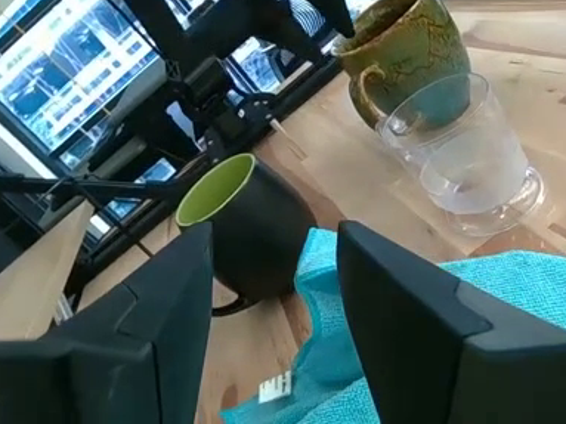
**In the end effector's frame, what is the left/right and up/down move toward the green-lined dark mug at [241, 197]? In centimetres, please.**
left 1 cm, then down 10 cm

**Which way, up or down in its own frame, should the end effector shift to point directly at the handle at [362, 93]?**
down

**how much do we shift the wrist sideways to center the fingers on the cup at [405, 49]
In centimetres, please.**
right 13 cm

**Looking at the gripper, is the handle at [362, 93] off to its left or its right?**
right

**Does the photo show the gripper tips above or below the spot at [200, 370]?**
above

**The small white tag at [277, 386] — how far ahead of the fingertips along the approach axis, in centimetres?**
approximately 15 cm

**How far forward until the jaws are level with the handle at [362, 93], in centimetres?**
approximately 31 cm

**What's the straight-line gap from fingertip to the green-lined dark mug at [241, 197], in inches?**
approximately 10 in

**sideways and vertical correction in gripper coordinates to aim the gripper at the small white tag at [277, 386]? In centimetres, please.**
right 2 cm, then down 20 cm

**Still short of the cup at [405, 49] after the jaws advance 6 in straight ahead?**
yes

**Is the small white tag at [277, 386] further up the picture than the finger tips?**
no

